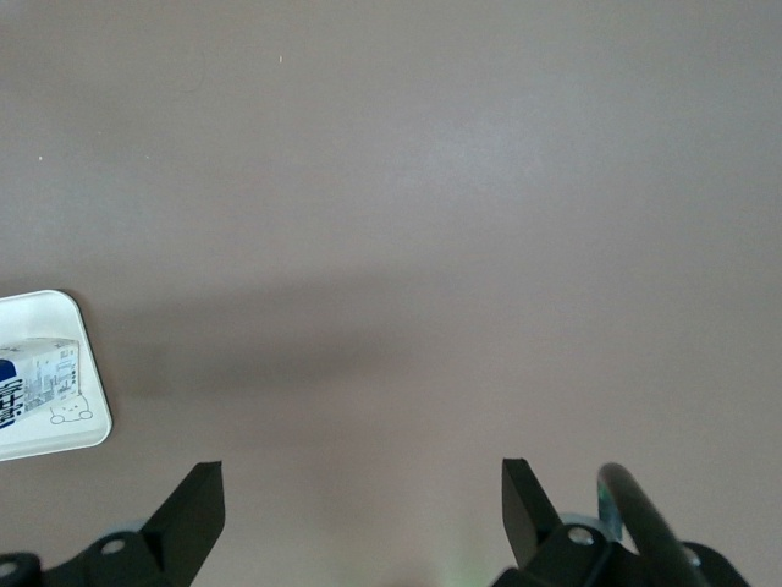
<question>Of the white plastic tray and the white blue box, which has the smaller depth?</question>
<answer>the white blue box</answer>
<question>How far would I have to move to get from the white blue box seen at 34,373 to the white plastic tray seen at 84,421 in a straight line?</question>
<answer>0.122 m</answer>
